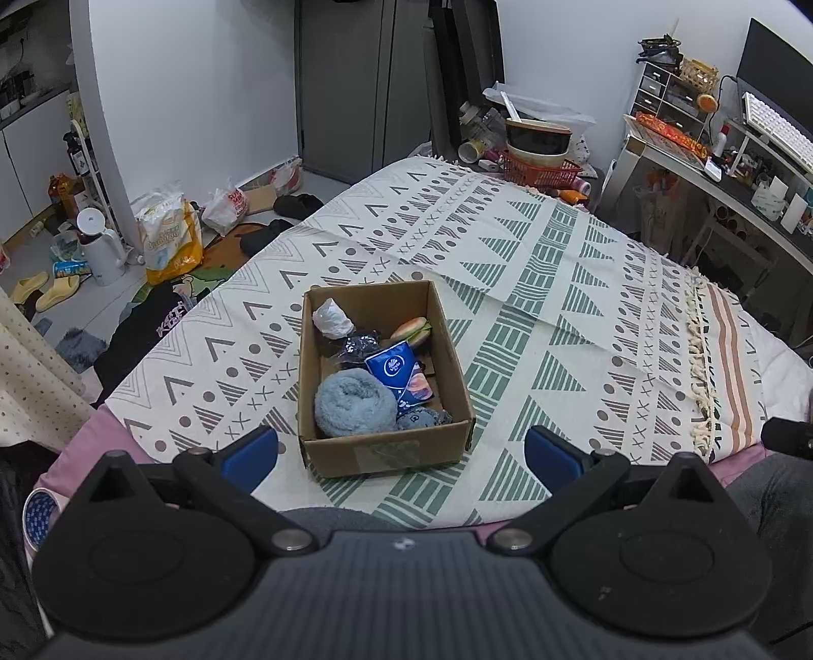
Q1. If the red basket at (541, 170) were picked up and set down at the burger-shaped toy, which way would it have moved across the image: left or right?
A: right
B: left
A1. B: left

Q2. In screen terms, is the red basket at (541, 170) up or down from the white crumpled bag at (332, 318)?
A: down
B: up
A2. B: up

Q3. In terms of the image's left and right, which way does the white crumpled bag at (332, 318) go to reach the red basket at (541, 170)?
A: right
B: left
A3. A: right

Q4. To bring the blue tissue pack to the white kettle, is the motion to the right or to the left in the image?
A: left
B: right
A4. A: left

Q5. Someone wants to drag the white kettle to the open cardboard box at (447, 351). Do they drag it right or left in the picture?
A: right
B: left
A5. A: right

